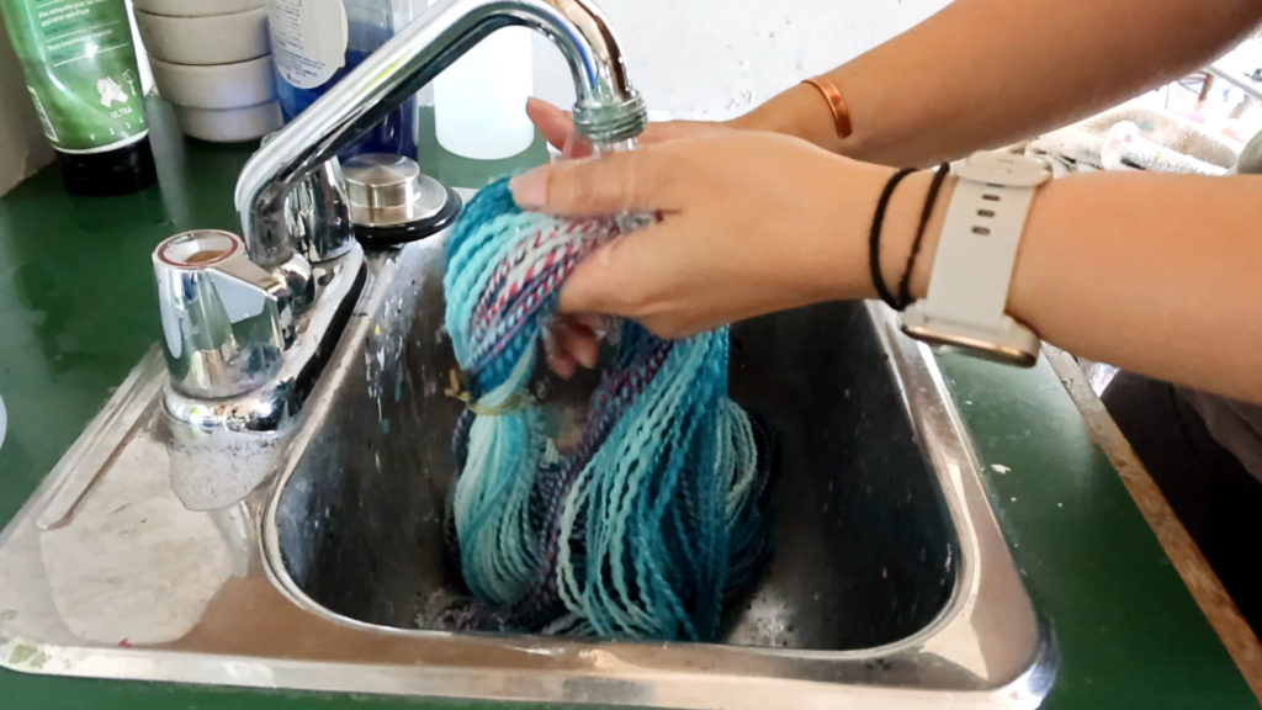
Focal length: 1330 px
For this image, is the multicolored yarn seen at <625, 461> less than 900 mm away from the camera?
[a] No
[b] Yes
[b] Yes

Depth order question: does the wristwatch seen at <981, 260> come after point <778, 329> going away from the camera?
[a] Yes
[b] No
[b] No

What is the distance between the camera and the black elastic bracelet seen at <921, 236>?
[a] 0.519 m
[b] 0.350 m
[a] 0.519 m

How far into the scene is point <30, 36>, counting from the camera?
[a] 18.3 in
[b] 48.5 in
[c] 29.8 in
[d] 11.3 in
[c] 29.8 in

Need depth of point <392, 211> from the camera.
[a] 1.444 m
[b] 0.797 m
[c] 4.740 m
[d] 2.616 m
[b] 0.797 m

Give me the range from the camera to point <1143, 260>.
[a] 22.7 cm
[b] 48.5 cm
[b] 48.5 cm

